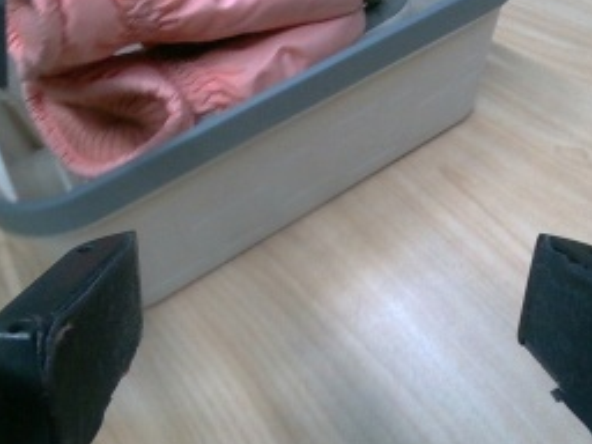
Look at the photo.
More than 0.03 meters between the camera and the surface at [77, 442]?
yes
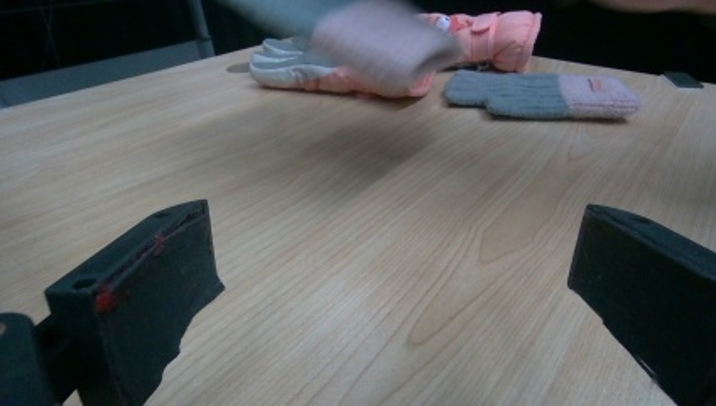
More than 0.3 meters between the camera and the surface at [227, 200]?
no
